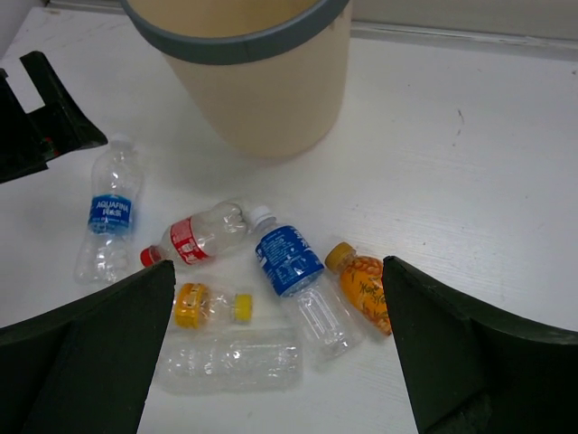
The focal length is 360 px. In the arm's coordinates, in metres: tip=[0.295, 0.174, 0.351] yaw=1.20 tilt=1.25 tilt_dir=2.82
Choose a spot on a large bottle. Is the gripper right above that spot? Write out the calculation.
Large bottle: pixel (312, 305)
Going straight down, the gripper lands at: (321, 328)
Gap right in the picture ~ -0.010 m
Gap up in the picture ~ 0.029 m
Picture right, in the arm's axes = (cos(yaw), sin(yaw)) = (cos(1.20), sin(1.20)) = (0.362, 0.932)
Picture up, in the arm's axes = (-sin(yaw), cos(yaw)) = (-0.932, 0.362)
Move = gap right * picture right + gap up * picture up = -0.010 * (0.362, 0.932) + 0.029 * (-0.932, 0.362) = (-0.031, 0.001) m
Goal = tip + move = (0.295, 0.174) + (-0.031, 0.001) = (0.264, 0.175) m
Length of the move = sqrt((-0.031)**2 + 0.001**2) = 0.031 m
Lined up (within 0.02 m)? 0.031 >= 0.02, so no
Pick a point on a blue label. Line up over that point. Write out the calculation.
Blue label: pixel (287, 259)
Going straight down, the gripper lands at: (321, 328)
Gap right in the picture ~ -0.033 m
Gap up in the picture ~ 0.074 m
Picture right, in the arm's axes = (cos(yaw), sin(yaw)) = (cos(1.20), sin(1.20)) = (0.362, 0.932)
Picture up, in the arm's axes = (-sin(yaw), cos(yaw)) = (-0.932, 0.362)
Move = gap right * picture right + gap up * picture up = -0.033 * (0.362, 0.932) + 0.074 * (-0.932, 0.362) = (-0.081, -0.004) m
Goal = tip + move = (0.295, 0.174) + (-0.081, -0.004) = (0.214, 0.170) m
Length of the move = sqrt((-0.081)**2 + (-0.004)**2) = 0.081 m
Lined up already (within 0.02 m)? 0.081 >= 0.02, so no
